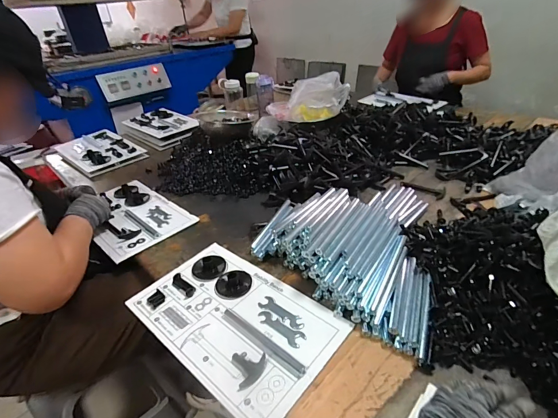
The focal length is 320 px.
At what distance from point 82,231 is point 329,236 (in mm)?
550

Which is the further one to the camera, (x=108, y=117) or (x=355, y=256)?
(x=108, y=117)

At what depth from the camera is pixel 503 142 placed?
3.382 feet

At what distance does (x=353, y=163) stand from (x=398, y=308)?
1.891 ft

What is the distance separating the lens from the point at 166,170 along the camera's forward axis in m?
1.146

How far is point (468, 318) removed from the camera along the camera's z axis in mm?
511

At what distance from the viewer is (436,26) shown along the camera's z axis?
1.793 metres

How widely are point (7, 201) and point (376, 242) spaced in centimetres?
67.0

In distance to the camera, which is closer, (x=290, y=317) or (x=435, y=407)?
(x=435, y=407)

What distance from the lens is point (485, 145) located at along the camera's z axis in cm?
103.1

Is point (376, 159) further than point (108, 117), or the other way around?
point (108, 117)

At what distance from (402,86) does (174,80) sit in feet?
5.881

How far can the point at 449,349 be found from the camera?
0.488 meters

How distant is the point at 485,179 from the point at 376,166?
0.307 m

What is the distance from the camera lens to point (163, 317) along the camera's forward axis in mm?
585

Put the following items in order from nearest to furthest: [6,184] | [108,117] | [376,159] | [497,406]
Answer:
1. [497,406]
2. [6,184]
3. [376,159]
4. [108,117]

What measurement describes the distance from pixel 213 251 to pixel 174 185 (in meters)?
0.385

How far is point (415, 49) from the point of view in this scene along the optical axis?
194.0cm

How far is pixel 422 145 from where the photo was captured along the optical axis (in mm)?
1094

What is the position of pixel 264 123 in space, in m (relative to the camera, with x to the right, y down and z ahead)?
(-0.055, -0.338, 1.259)

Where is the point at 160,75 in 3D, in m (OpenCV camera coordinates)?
(-0.912, -1.027, 2.459)

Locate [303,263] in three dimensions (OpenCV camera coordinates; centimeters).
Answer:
(4.9, 11.0, 64.4)

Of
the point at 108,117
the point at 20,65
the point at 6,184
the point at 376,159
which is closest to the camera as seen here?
the point at 6,184
